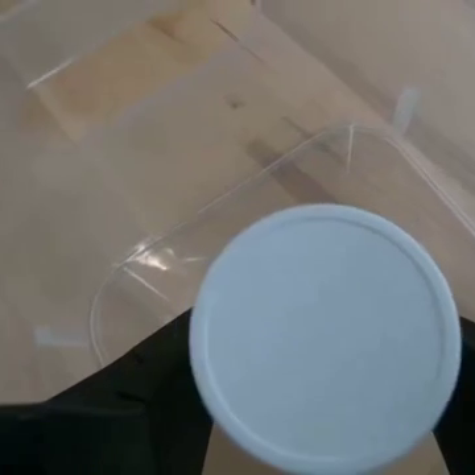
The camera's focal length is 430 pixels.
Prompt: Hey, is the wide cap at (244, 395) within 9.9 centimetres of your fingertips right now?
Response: Yes.

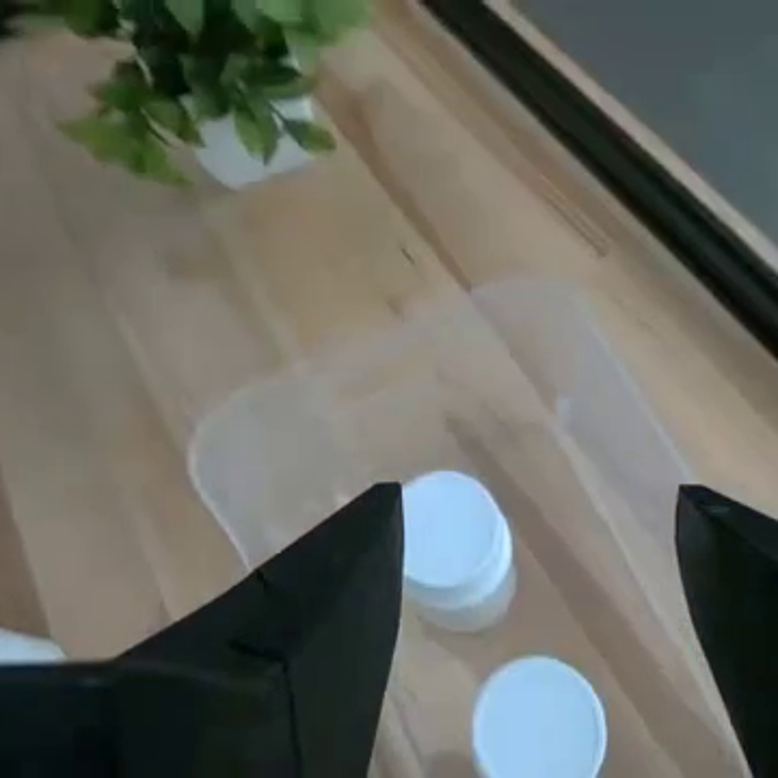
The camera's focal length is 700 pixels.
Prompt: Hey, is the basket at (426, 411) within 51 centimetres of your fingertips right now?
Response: Yes.

